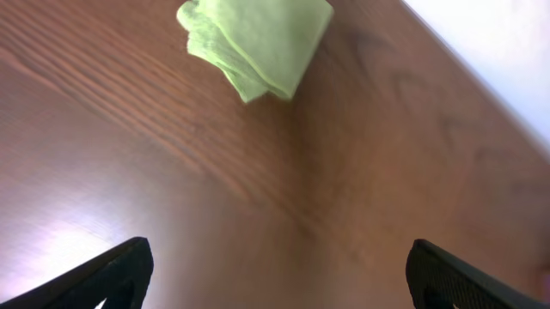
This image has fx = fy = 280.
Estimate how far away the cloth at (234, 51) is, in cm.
30.4
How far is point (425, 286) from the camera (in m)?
0.084
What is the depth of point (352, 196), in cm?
37.9
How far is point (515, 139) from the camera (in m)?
0.489
